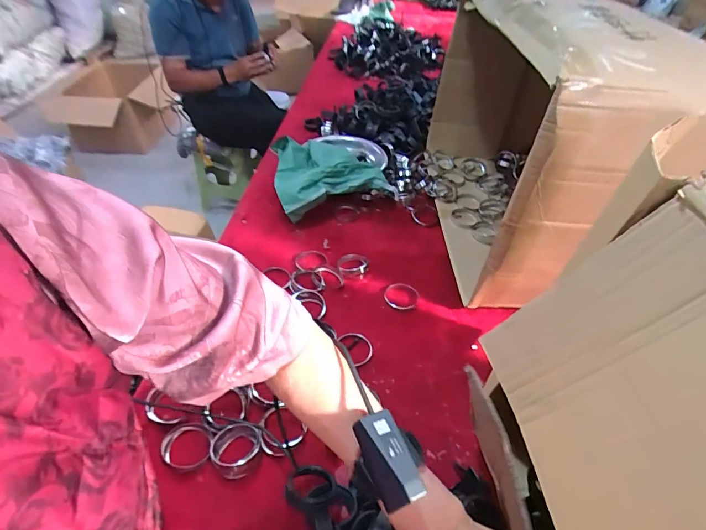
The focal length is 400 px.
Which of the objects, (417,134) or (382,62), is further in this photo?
(382,62)

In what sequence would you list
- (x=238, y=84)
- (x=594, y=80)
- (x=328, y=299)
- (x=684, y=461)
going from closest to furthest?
(x=684, y=461) < (x=594, y=80) < (x=328, y=299) < (x=238, y=84)

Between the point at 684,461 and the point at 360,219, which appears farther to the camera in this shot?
the point at 360,219

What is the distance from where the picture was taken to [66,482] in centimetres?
21.2

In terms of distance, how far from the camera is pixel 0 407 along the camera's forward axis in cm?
17.4

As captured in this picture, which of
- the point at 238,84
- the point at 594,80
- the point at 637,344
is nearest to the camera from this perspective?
the point at 637,344

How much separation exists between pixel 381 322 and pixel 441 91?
2.406ft

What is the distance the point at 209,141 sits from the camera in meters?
1.895

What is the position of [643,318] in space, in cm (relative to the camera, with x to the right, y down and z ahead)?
(23.3, 4.3, 32.2)

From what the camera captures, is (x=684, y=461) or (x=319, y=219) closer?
(x=684, y=461)

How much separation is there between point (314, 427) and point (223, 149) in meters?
1.791

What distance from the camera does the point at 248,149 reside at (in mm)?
1859

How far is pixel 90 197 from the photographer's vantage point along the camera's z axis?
23.6 cm

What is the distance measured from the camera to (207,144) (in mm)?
1914

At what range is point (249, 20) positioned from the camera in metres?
1.974

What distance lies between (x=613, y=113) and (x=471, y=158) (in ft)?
2.332

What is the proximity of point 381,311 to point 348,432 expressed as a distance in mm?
497

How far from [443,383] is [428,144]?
0.781 metres

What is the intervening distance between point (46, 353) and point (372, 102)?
1353 mm

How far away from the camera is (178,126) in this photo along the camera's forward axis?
1.950m

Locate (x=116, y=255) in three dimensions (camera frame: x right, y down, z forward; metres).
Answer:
(-0.137, -0.006, 0.232)

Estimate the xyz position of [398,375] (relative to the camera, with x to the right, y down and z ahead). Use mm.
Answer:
(82, 199, 722)

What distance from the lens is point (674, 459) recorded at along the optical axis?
0.928 ft
